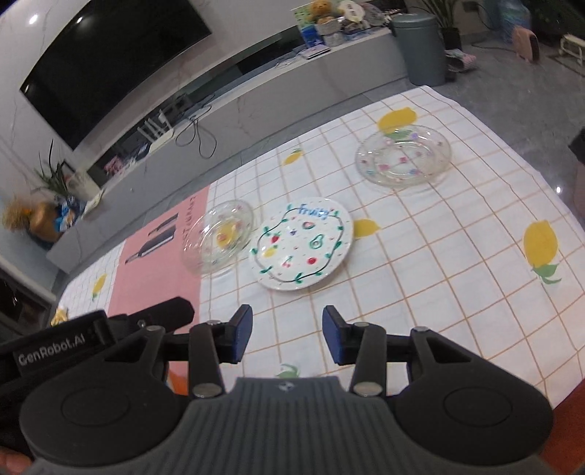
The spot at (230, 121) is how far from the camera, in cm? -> 135.6
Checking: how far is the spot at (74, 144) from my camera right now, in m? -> 1.315
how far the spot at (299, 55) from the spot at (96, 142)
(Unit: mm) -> 1450
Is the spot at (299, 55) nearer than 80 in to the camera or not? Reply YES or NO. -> YES
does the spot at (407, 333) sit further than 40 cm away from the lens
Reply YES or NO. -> NO
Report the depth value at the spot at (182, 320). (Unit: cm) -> 14.5
